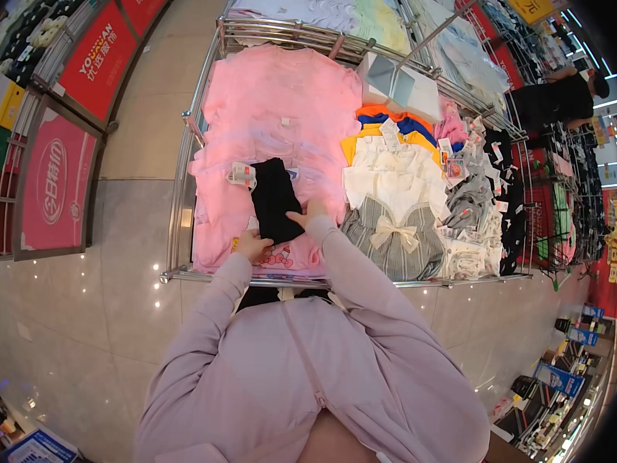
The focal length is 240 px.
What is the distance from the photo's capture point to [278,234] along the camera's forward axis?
573 mm

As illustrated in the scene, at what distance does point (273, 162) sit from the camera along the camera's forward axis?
56.2cm

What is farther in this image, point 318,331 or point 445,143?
point 445,143

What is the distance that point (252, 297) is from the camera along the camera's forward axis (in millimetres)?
1214

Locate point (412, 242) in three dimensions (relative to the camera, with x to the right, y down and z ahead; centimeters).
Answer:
(31.6, 3.2, 67.2)

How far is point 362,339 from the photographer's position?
12.53 inches

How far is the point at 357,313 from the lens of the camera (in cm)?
40.0

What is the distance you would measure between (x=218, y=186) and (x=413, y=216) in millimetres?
556

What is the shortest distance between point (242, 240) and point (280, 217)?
0.115 m

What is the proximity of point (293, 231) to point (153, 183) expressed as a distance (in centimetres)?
118.8

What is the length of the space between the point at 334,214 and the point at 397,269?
267 mm

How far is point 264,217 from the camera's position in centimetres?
55.5

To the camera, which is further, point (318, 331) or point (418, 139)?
point (418, 139)

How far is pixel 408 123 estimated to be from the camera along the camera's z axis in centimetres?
67.1

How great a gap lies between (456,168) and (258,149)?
2.156 feet

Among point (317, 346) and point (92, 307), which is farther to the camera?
point (92, 307)

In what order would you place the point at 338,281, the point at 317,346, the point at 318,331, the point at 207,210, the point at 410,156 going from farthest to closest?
the point at 410,156
the point at 207,210
the point at 338,281
the point at 318,331
the point at 317,346

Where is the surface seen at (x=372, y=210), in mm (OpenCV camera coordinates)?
(181, -58, 648)

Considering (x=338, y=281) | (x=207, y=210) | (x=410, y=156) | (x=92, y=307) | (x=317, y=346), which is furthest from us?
(x=92, y=307)

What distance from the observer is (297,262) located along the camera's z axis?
579 mm

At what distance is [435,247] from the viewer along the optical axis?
68.5cm

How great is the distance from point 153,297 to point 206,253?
104.3cm

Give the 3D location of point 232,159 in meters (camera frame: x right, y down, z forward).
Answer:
(-0.187, -0.182, 0.553)
